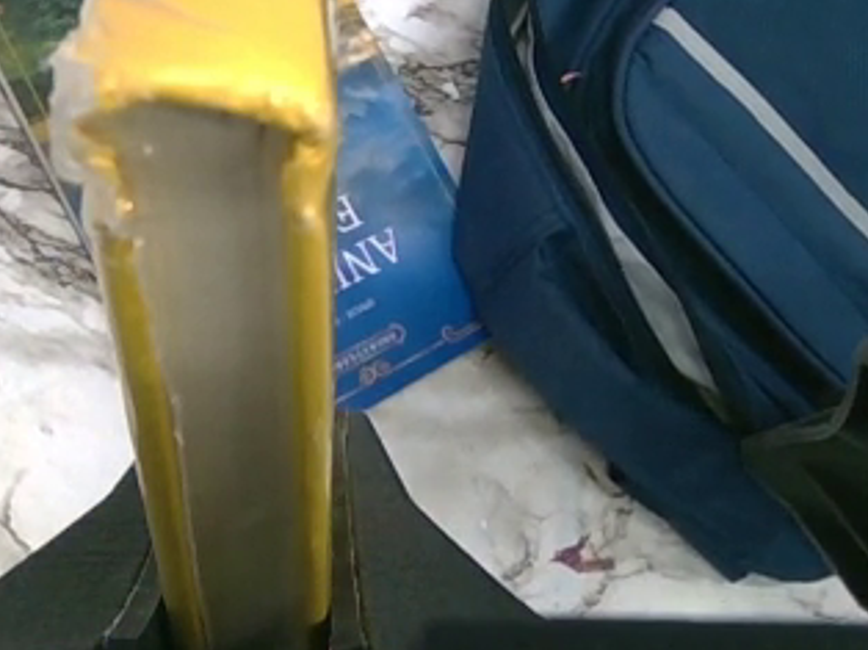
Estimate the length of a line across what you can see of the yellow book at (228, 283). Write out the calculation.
Physical size ≈ 1.3 cm
Opposite edges: (103, 287), (329, 281)
Apparent size = √((329 - 103)² + (287 - 281)²) = 226 px
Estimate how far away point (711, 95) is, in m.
0.41
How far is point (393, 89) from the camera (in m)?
0.44
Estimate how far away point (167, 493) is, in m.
0.07
